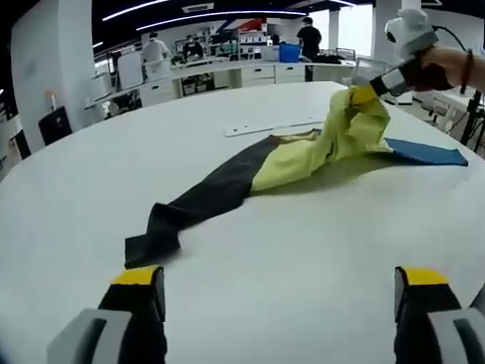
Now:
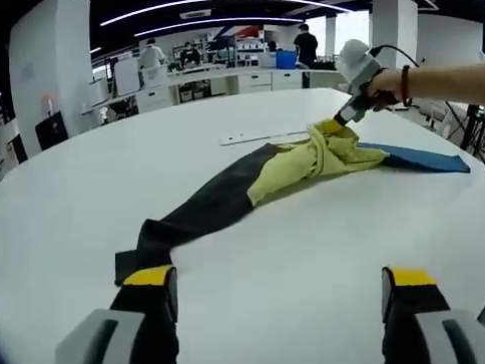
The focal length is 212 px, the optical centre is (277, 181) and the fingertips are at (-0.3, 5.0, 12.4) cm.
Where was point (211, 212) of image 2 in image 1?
[218, 197]
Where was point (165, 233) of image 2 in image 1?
[173, 216]
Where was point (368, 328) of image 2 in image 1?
[368, 322]
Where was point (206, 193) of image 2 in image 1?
[214, 179]
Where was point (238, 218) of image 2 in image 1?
[244, 203]
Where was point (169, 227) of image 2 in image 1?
[177, 210]
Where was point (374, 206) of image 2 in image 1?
[375, 197]
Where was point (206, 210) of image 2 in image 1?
[213, 194]
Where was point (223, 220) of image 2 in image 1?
[230, 205]
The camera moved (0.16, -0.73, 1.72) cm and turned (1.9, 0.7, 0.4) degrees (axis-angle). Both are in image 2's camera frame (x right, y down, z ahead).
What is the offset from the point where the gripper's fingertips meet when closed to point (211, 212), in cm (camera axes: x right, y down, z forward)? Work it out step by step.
Same point in image 1: (218, 197)
Lens distortion: small
Without the rotation = (218, 197) rotated by (-1.9, -0.7, -0.4) degrees = (215, 205)
Parallax in y = 205 - 212 = -7 px, too small to triangulate
Estimated depth ~ 30.0 cm
Right of the camera ~ -9.6 cm
Down from the camera ~ 4.5 cm
Offset = (right, down, depth) - fingertips = (-9.6, 4.5, 30.0) - (-0.3, 5.0, 12.4) = (-9.3, -0.5, 17.6) cm
Would the fingertips close on that exact spot? no
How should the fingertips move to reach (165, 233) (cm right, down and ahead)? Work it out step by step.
Same point in image 1: (173, 216)
Lens distortion: too large to triangulate
Estimated depth ~ 24.3 cm
Right of the camera ~ -14.5 cm
Down from the camera ~ 6.7 cm
Offset = (right, down, depth) - fingertips = (-14.5, 6.7, 24.3) - (-0.3, 5.0, 12.4) = (-14.2, 1.7, 11.9) cm
Would the fingertips close on that exact spot? no
